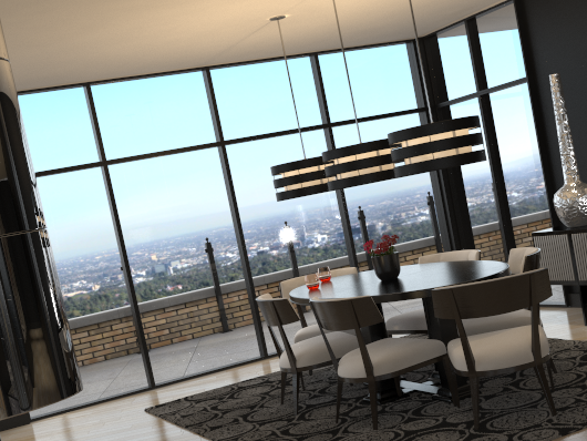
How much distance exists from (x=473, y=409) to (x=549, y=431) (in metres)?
0.47

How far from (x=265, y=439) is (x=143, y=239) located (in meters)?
3.28

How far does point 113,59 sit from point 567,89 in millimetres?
3695

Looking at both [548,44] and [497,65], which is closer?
[548,44]

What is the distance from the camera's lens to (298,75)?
30.9 ft

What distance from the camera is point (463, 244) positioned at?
9879mm

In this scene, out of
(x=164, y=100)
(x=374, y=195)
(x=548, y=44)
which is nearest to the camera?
(x=548, y=44)

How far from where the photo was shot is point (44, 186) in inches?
332

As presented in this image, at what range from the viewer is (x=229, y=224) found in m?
9.06

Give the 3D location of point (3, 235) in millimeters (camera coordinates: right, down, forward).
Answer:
(-964, 52, 3291)

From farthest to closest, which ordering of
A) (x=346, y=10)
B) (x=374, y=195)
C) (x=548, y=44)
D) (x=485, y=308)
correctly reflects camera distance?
(x=374, y=195) > (x=548, y=44) > (x=346, y=10) > (x=485, y=308)

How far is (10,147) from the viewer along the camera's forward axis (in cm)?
337

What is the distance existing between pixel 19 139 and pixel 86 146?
17.2 ft

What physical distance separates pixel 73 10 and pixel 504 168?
4653 millimetres

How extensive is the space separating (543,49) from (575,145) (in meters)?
0.87

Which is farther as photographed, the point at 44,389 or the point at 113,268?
the point at 113,268

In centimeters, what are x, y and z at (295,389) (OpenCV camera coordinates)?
(1, 112, 641)

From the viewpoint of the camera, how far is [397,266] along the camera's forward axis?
253 inches

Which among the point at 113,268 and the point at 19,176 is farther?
the point at 113,268

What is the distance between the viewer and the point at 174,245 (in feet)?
29.0

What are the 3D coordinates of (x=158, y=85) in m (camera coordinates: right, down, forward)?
(-1.20, -1.19, 8.88)

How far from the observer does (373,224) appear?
9.64m

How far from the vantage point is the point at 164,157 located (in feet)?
29.1
